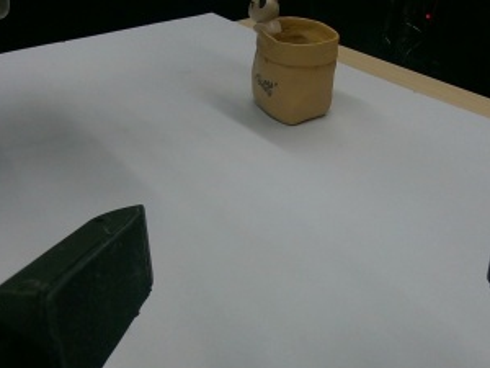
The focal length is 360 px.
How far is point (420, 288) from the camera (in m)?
0.203
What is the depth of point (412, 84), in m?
0.462
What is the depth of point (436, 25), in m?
1.705
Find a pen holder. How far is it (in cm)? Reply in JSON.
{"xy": [294, 61], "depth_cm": 29.4}
